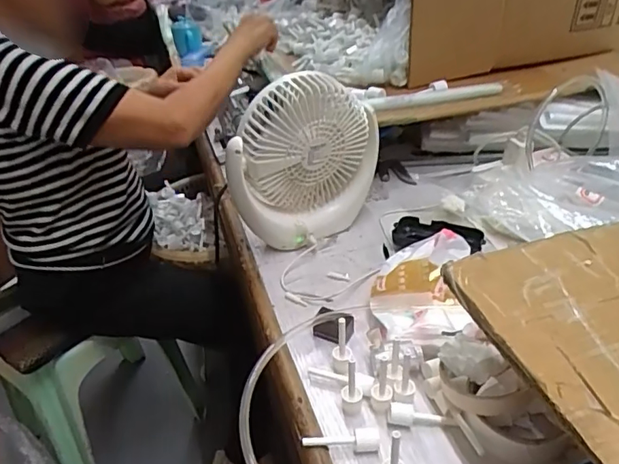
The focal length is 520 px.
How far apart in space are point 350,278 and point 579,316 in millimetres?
299

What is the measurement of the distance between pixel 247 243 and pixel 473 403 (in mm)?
362

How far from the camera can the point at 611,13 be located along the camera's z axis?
0.882m

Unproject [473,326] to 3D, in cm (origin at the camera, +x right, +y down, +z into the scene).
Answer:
(16.1, 9.3, 50.8)

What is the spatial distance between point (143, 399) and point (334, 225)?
1.081 meters

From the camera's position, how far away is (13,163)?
752mm

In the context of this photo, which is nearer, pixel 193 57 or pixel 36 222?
pixel 36 222

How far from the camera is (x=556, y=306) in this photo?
38.2 centimetres

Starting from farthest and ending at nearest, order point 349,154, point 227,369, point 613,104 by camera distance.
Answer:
point 227,369, point 613,104, point 349,154

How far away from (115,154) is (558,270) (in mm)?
669

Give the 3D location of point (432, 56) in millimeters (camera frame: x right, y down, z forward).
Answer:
(195, -279, 819)

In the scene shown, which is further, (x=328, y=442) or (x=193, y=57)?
(x=193, y=57)

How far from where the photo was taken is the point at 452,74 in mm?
854

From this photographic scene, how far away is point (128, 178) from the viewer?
875mm

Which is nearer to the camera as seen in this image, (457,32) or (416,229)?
(416,229)

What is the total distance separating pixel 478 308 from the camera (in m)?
0.383

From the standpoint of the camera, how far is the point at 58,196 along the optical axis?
0.821 meters

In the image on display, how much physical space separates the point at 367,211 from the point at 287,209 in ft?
0.454

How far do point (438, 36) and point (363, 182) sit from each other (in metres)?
0.289

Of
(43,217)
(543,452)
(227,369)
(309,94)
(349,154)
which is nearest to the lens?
(543,452)

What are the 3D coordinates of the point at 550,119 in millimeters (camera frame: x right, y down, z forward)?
(373, -174, 797)

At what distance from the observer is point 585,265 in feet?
1.364

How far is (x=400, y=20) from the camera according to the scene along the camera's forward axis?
74.6 centimetres
